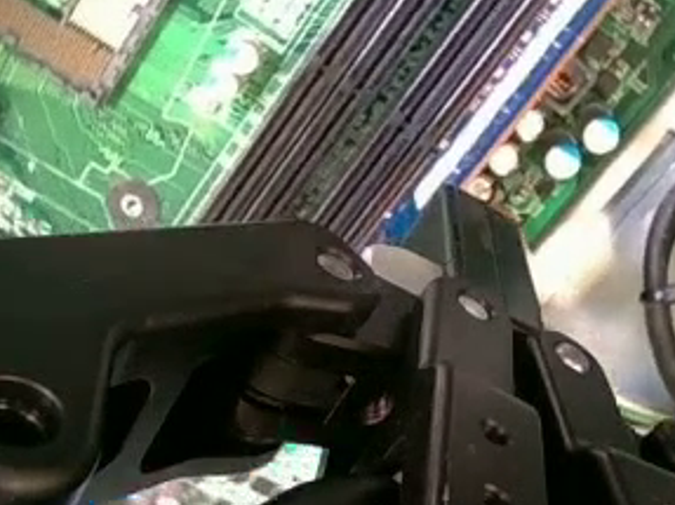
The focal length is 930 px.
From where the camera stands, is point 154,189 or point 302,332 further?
point 154,189

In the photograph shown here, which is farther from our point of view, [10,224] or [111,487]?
[10,224]

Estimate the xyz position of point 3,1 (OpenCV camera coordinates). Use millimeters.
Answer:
(-66, -50, 194)

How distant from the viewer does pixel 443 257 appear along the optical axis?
13.8cm

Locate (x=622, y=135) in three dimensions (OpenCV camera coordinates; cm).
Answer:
(6.4, -2.6, 20.5)

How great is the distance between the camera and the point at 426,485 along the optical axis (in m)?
0.080

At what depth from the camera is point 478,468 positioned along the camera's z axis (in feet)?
0.276

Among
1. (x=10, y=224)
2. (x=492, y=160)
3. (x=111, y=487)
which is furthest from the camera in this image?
(x=10, y=224)

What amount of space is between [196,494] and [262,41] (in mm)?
122

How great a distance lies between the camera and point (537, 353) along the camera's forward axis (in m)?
0.122

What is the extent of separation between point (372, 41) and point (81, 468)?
138 millimetres

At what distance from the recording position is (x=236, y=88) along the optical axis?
196 mm

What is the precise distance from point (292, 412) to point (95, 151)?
0.385ft

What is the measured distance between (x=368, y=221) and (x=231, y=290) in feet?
0.371

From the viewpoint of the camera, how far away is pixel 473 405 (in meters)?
0.094

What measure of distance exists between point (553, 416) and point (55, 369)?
0.193ft

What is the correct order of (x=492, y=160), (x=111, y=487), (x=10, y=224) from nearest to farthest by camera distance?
1. (x=111, y=487)
2. (x=492, y=160)
3. (x=10, y=224)

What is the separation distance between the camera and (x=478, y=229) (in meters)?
0.149

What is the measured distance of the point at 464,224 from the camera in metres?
0.148

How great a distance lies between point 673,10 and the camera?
0.631ft

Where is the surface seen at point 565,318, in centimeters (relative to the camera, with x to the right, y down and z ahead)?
(6.0, 1.7, 24.0)

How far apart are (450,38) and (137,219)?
0.081m
